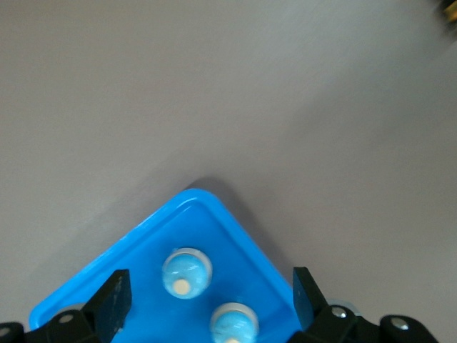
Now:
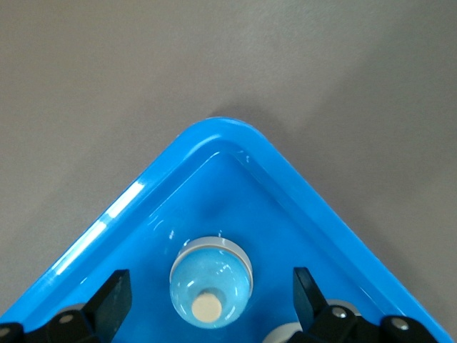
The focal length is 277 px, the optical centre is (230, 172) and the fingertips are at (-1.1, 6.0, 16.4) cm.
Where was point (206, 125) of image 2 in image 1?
[190, 192]
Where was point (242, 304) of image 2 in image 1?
[202, 287]
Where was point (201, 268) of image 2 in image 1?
[180, 265]
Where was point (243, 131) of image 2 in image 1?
[208, 199]
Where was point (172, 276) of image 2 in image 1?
[164, 267]
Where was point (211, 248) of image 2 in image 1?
[187, 255]
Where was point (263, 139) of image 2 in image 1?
[219, 204]
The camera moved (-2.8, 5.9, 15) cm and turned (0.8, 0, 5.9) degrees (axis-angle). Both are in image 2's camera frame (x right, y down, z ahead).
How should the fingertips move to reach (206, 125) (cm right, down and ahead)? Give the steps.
In image 1: (190, 192)
Lens distortion: small
With the camera's turn undone = (190, 192) rotated by (-0.8, 0, -5.9) degrees = (192, 200)
Shift in y = 200 - 125 = 75 px
Pixels from centre = 200 - 172 = 28 px
Depth = (focal length * move down - pixels from centre * move ahead) / shift = (277 * 5.9 - 28 * 15) / 75 = (1634.3 - 420) / 75 = 1214.3 / 75 = 16.2 cm
Right of the camera = (x - centre x) * depth / focal length = (206 - 230) * 16.2 / 277 = -1.4 cm
Down from the camera = (y - centre y) * depth / focal length = (125 - 172) * 16.2 / 277 = -2.7 cm
From the fingertips = (right, down, depth) - fingertips = (-1.4, -2.7, 16.2) - (-1.1, 6.0, 16.4) = (-0.3, -8.7, -0.2) cm
Would the fingertips close on that exact spot? no
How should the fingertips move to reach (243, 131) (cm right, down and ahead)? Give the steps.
In image 1: (208, 199)
Lens distortion: small
With the camera's turn undone = (208, 199) rotated by (-0.8, 0, -5.9) degrees = (211, 205)
Shift in y = 205 - 131 = 74 px
Pixels from centre = 205 - 172 = 33 px
Depth = (focal length * move down - pixels from centre * move ahead) / shift = (277 * 5.9 - 33 * 15) / 74 = (1634.3 - 495) / 74 = 1139.3 / 74 = 15.4 cm
Right of the camera = (x - centre x) * depth / focal length = (243 - 230) * 15.4 / 277 = 0.7 cm
Down from the camera = (y - centre y) * depth / focal length = (131 - 172) * 15.4 / 277 = -2.3 cm
From the fingertips = (right, down, depth) - fingertips = (0.7, -2.3, 15.4) - (-1.1, 6.0, 16.4) = (1.8, -8.3, -1.0) cm
Would the fingertips close on that exact spot? no
